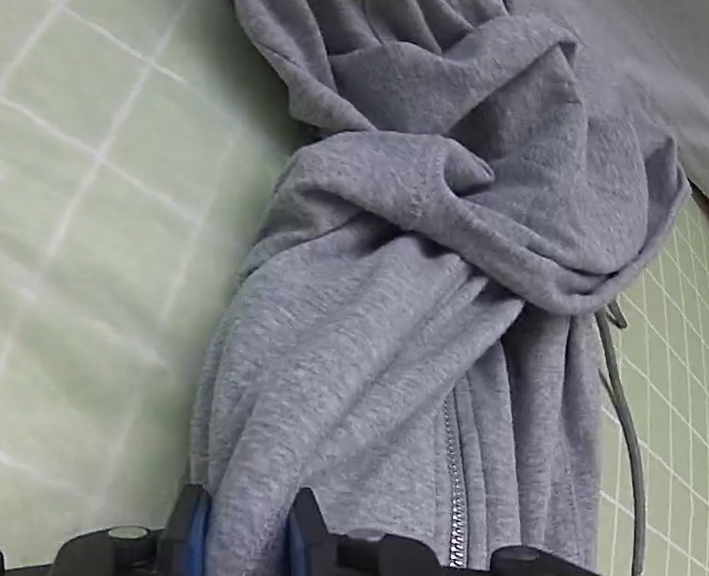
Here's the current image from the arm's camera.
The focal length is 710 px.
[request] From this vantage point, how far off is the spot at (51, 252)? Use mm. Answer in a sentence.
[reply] That's 183 millimeters.
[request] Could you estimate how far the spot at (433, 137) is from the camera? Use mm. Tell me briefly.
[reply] Maybe 223 millimeters.
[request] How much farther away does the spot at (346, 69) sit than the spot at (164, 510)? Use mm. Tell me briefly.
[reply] 64 millimeters more distance.
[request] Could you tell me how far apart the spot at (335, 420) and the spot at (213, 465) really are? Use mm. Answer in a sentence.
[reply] I'd say 29 millimeters.
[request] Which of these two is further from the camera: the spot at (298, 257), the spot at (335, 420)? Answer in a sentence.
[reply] That's the spot at (298, 257).
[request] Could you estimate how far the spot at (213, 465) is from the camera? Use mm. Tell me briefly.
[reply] Approximately 153 millimeters.
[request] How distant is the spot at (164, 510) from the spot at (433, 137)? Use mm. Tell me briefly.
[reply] 140 millimeters
